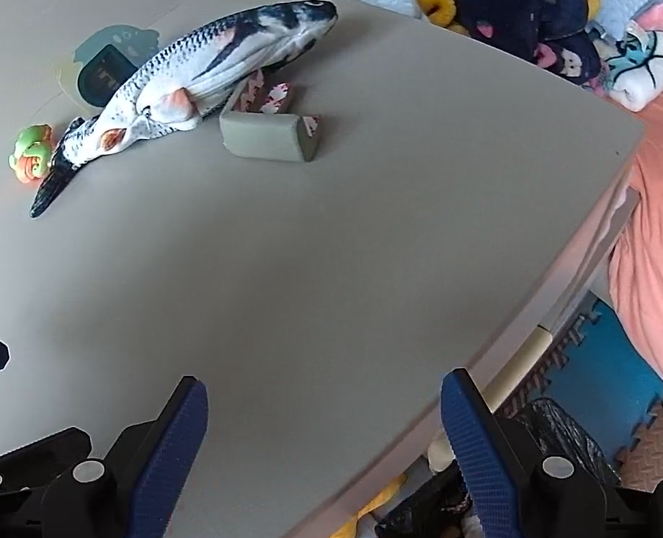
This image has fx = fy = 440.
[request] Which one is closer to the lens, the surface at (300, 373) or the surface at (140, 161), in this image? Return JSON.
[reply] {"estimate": "surface at (300, 373)"}
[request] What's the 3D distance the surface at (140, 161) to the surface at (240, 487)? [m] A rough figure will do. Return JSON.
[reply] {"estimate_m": 0.23}
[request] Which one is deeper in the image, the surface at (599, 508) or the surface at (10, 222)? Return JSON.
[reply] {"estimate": "surface at (10, 222)"}
